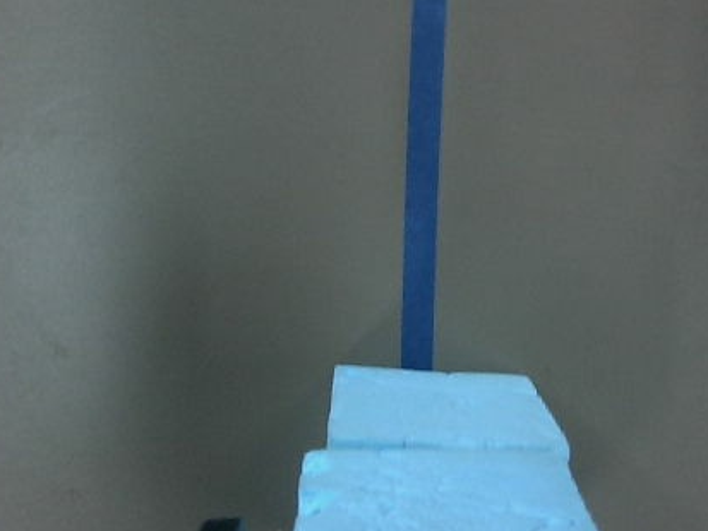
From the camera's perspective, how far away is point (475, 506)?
16.8 cm

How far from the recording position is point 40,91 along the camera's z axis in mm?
238

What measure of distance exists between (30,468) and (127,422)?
0.03 meters

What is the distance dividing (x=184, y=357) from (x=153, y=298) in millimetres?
20

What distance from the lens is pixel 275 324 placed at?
0.812 ft

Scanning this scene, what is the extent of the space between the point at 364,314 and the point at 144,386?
0.07m

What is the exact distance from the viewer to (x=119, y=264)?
24.6 cm

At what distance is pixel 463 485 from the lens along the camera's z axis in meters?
0.18

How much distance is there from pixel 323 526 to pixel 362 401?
57 mm

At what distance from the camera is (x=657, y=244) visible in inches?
9.42

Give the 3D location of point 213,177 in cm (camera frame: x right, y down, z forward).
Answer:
(-4.2, -2.6, 24.0)

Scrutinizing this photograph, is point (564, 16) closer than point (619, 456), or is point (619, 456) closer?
point (564, 16)

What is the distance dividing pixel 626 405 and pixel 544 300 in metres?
0.04

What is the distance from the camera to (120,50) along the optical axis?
23.5 cm

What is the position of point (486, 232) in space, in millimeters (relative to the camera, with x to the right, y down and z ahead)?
(40, -10, 240)

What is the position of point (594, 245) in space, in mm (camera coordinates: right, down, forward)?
(74, -6, 240)

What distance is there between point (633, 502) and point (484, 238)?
0.10 m

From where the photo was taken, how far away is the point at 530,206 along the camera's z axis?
0.24 m

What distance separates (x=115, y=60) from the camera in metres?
0.23

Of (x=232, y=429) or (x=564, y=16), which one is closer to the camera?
(x=564, y=16)
